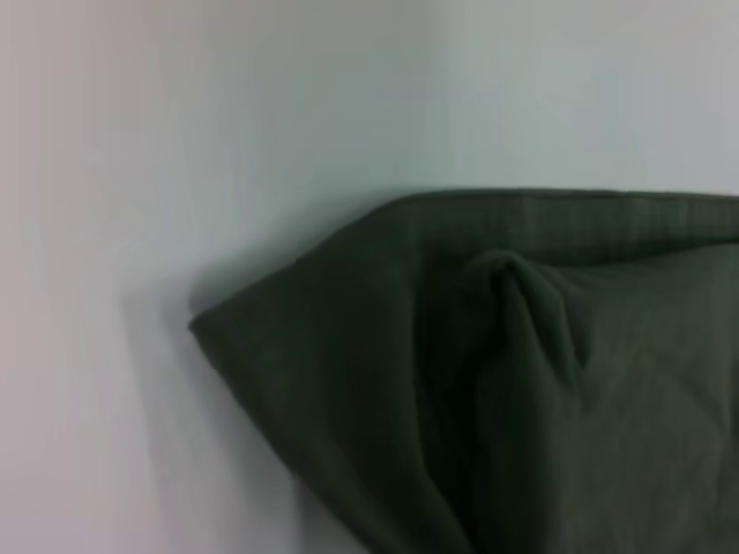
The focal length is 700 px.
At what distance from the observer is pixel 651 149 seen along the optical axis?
324 millimetres

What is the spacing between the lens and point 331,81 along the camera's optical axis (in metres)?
0.207

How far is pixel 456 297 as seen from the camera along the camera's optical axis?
23.4 cm

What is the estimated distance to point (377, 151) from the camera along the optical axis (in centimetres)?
21.9

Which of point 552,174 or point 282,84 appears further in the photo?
point 552,174

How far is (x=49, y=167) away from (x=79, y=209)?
0.036ft

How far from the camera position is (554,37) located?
0.918 ft

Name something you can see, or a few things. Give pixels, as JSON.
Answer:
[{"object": "shirt", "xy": [508, 380]}]

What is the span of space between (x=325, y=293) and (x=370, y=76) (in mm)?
68

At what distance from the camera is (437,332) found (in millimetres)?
234

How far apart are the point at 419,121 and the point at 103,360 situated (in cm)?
12.3

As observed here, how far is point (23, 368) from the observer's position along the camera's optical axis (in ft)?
0.518

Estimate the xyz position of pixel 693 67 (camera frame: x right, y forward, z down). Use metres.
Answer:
(0.163, 0.350, -0.106)

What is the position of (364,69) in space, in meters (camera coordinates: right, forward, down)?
(0.001, 0.214, -0.064)

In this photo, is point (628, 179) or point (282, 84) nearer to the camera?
point (282, 84)

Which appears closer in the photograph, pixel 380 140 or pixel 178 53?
pixel 178 53

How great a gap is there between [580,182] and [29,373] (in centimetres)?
21.8

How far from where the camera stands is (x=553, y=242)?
10.76 inches
